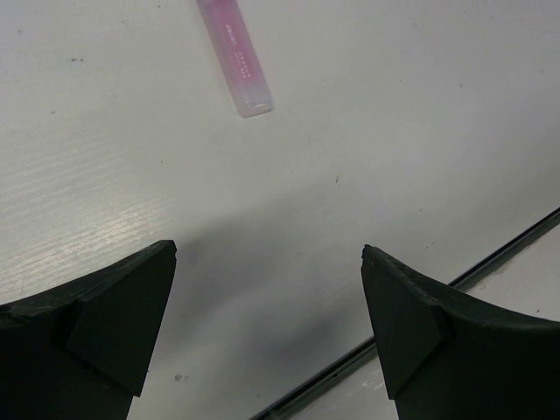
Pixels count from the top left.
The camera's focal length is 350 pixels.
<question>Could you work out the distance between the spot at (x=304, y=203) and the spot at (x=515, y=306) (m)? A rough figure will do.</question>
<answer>0.20</answer>
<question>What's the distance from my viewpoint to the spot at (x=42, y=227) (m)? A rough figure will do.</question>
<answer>0.18</answer>
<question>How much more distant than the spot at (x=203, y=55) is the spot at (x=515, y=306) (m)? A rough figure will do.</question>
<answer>0.06</answer>
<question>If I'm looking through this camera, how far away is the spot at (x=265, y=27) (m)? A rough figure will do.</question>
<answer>0.23</answer>
